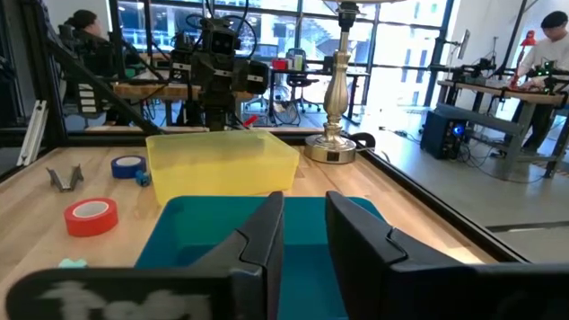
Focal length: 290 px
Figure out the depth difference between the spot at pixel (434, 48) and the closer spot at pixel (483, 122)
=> Approx. 3.5 feet
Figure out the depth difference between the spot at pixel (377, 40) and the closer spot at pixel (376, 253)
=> Approx. 13.5 feet
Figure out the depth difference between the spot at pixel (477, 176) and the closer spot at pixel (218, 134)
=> Approx. 7.6 feet
